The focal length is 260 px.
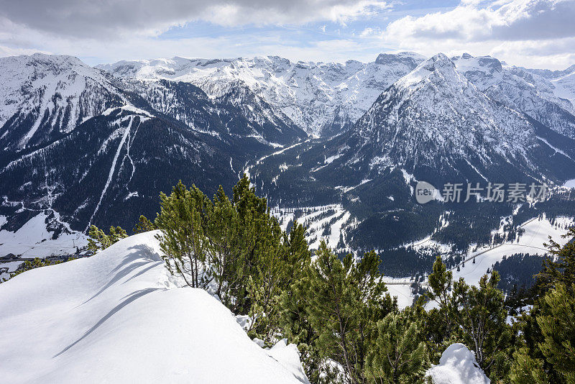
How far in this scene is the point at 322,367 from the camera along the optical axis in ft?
48.3

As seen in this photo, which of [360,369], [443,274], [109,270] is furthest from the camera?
[109,270]

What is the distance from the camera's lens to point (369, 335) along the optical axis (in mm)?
12125

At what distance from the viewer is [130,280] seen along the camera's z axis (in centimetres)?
2053

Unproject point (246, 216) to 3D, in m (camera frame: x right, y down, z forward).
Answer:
(-3.01, 1.84, 19.02)

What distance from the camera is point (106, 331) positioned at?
11.8 m

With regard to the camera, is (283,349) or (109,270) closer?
(283,349)

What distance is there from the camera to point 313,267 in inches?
447

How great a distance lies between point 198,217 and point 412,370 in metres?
14.1

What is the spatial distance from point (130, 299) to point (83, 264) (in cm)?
1772

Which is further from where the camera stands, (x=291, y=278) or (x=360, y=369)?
(x=291, y=278)

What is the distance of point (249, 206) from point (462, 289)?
615 inches

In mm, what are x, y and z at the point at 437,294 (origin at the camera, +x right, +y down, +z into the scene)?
(9189, 6280, 15711)

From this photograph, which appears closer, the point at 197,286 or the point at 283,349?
the point at 283,349

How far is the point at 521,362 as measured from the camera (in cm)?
785

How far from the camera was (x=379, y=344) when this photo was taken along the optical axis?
943cm

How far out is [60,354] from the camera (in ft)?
39.7

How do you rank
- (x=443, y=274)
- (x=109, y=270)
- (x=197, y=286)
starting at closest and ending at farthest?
1. (x=443, y=274)
2. (x=197, y=286)
3. (x=109, y=270)

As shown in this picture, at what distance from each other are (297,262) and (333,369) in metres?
7.82

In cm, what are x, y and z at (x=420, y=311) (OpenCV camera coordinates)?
(1169, 1049, 2247)

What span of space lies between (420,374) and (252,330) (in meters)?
9.35

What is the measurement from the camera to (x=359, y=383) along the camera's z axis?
11.3 meters

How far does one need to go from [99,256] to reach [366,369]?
3120 centimetres
